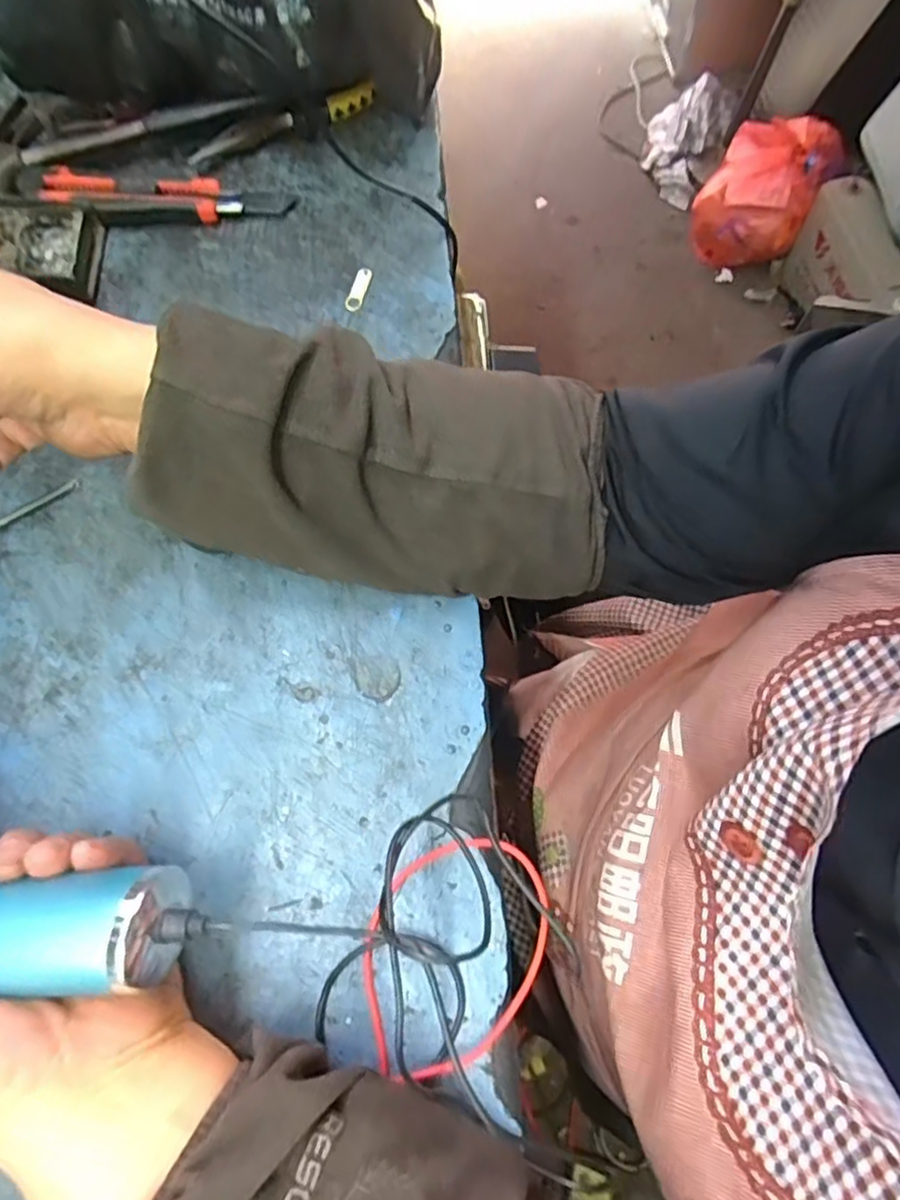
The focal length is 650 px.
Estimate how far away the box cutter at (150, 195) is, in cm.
45.7
